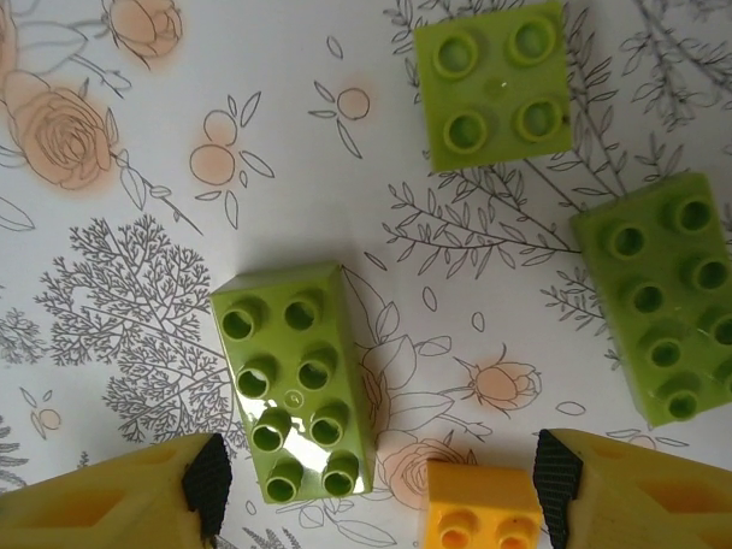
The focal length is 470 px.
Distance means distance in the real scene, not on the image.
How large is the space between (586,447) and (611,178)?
75 millimetres

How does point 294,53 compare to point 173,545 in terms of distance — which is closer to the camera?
point 173,545

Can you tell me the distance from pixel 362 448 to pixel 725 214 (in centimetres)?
11.6

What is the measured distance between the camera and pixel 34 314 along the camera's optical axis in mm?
147

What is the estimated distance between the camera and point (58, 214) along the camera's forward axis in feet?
0.453

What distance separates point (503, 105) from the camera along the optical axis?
10.3 cm

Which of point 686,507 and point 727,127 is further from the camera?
point 727,127

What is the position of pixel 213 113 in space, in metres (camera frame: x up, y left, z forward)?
(0.043, 0.041, 0.127)

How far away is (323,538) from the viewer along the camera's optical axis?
158mm

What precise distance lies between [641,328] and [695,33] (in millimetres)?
74

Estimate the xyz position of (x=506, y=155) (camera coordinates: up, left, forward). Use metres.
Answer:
(0.027, -0.032, 0.105)

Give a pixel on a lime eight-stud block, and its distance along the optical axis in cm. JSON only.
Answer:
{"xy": [295, 383], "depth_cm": 12.2}

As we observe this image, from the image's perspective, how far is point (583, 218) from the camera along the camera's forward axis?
0.120m

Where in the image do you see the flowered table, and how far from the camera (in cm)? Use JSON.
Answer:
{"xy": [108, 226], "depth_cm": 13.8}

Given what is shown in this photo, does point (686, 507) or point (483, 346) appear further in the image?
point (483, 346)

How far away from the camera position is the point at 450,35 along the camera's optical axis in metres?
0.098

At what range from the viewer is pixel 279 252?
0.443ft

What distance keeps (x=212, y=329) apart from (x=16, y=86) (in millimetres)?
85

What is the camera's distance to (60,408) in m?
0.154
